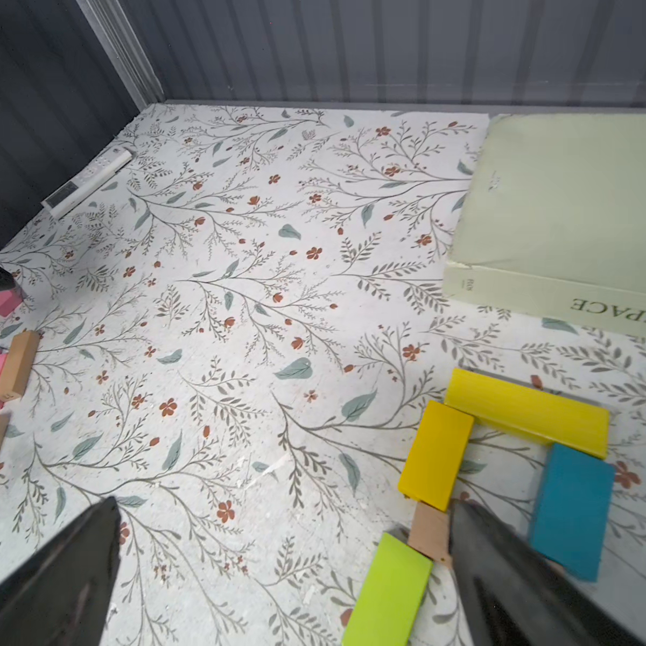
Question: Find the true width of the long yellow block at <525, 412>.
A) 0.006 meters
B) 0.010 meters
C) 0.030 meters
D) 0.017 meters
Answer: C) 0.030 meters

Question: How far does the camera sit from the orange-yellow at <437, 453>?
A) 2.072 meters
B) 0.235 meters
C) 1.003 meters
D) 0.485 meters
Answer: B) 0.235 meters

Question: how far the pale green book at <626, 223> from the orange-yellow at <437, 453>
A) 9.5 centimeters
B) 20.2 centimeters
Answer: B) 20.2 centimeters

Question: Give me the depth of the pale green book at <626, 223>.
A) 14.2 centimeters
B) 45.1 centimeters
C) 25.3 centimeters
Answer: C) 25.3 centimeters

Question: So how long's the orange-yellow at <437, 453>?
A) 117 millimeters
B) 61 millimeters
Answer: B) 61 millimeters

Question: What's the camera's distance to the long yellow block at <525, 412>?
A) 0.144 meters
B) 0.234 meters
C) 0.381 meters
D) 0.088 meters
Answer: B) 0.234 meters

